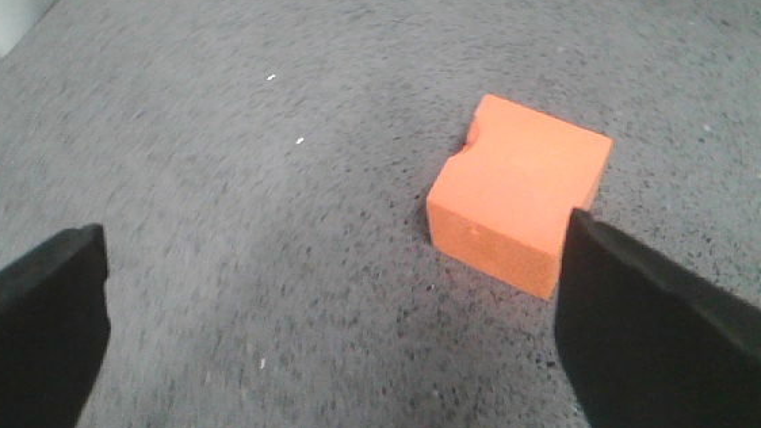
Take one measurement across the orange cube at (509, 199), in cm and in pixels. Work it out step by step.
Actual size ≈ 8.1 cm
Opposite edges: (479, 269), (546, 115)
Apparent size = √((546 - 479)² + (269 - 115)²) = 168 px
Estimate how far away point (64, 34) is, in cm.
45.6
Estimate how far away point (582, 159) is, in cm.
29.1
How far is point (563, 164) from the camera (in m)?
0.291
